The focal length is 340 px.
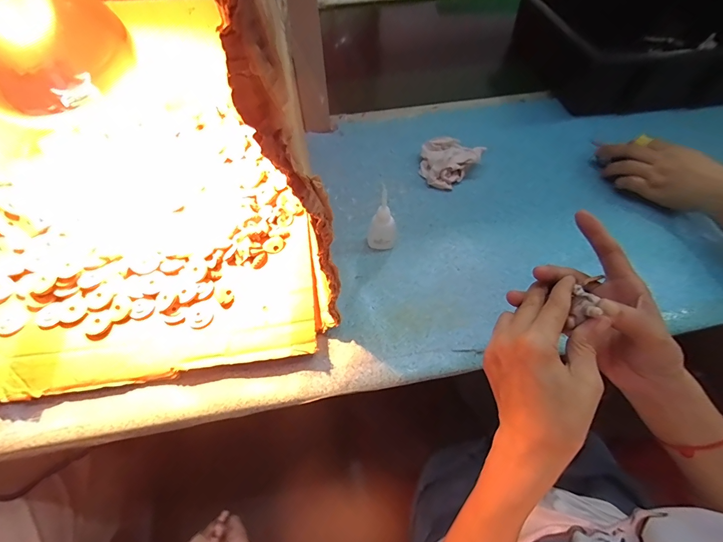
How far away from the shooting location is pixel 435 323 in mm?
383

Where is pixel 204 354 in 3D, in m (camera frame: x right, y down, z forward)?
(-0.162, 0.085, 0.352)

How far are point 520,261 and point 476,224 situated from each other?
2.91 inches

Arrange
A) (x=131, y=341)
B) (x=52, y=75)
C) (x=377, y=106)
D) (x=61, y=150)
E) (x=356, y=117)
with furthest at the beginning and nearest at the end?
(x=377, y=106) > (x=356, y=117) > (x=61, y=150) > (x=131, y=341) > (x=52, y=75)

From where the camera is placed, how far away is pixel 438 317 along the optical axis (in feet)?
1.269

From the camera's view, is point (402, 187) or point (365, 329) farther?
point (402, 187)

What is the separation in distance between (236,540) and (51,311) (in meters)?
0.334

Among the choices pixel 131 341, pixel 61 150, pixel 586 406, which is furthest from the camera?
pixel 61 150

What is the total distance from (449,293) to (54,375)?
0.420m

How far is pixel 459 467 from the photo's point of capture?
0.487m

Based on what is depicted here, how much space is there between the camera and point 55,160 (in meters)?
0.437

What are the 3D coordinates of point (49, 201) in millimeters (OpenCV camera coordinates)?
(-367, -82, 403)

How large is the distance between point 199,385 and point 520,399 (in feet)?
0.981

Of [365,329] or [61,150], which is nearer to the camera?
[365,329]

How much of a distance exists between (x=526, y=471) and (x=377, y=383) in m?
0.158

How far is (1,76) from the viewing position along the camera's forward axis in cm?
24.0

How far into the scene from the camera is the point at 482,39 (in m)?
0.814

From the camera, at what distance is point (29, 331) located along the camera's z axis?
0.356 m

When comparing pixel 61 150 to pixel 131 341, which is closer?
pixel 131 341

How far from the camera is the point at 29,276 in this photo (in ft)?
1.251

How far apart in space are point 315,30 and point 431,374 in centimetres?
42.2

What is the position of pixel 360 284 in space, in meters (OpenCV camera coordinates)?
(-0.002, 0.016, 0.404)

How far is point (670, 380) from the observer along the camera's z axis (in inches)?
10.30
